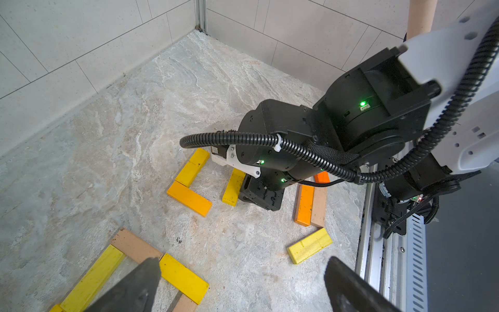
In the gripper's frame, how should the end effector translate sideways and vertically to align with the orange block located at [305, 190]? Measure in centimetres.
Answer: Right 14.2 cm and down 13.8 cm
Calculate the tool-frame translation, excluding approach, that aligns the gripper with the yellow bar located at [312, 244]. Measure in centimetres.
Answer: Right 13.7 cm and down 19.6 cm
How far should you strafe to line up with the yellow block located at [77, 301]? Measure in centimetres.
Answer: Left 24.1 cm
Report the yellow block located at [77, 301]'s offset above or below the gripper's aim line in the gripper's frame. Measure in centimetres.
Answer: Down 19.5 cm
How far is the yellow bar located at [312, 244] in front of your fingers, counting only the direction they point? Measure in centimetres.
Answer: 17.2 cm
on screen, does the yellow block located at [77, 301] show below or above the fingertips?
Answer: Below
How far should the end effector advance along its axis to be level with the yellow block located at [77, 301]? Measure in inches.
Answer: 3.1 in
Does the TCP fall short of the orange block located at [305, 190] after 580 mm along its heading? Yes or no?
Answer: No
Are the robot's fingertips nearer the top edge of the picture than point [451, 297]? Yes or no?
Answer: Yes
